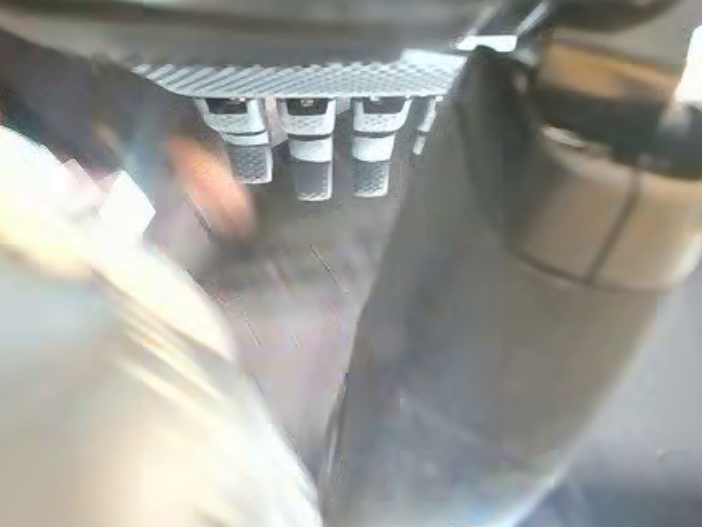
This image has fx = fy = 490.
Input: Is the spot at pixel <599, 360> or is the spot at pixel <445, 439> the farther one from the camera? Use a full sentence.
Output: Of the spot at pixel <599, 360> and the spot at pixel <445, 439>, the more distant from the viewpoint is the spot at pixel <445, 439>.
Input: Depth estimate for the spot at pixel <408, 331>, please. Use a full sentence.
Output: The photo places the spot at pixel <408, 331> at a depth of 72 millimetres.
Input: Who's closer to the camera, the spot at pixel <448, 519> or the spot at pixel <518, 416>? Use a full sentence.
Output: Checking the spot at pixel <448, 519> against the spot at pixel <518, 416>, the one with less depth is the spot at pixel <518, 416>.
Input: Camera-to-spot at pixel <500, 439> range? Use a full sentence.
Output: The estimated depth of the spot at pixel <500, 439> from the camera is 74 millimetres.
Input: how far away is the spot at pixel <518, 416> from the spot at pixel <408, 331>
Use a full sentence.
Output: The spot at pixel <408, 331> and the spot at pixel <518, 416> are 19 millimetres apart.
